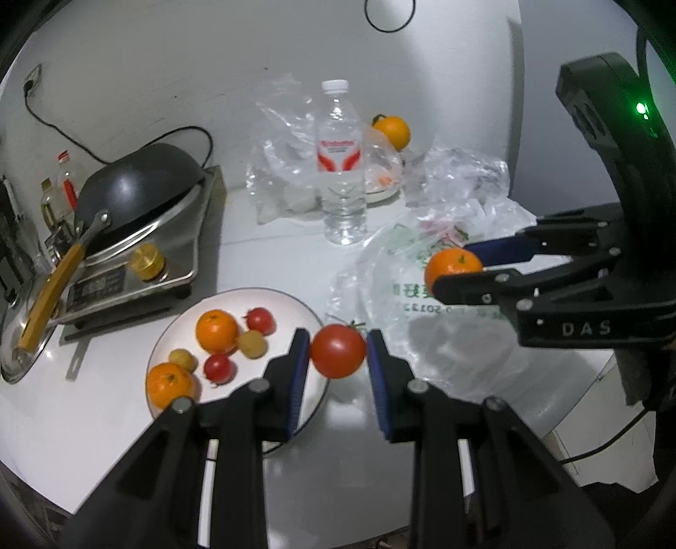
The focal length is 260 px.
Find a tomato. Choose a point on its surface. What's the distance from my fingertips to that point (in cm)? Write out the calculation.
Where the fingertips would meet: pixel (335, 340), depth ≈ 13.1 cm
Tomato: pixel (338, 351), depth ≈ 11.6 cm
Ahead = object depth - fingertip depth = 11.6 - 13.1 = -1.5 cm
Right of the fingertips ≈ 0.1 cm
Down from the fingertips ≈ 0.2 cm
Distance = √(ahead² + right² + down²) = √((-1.5)² + 0.1² + 0.2²) = 1.5 cm
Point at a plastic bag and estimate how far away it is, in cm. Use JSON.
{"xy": [406, 292], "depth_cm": 29.1}
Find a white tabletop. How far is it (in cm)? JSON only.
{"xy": [275, 262], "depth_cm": 35.4}
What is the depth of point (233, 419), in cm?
6.2
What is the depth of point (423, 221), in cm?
32.4
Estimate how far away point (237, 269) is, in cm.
34.6
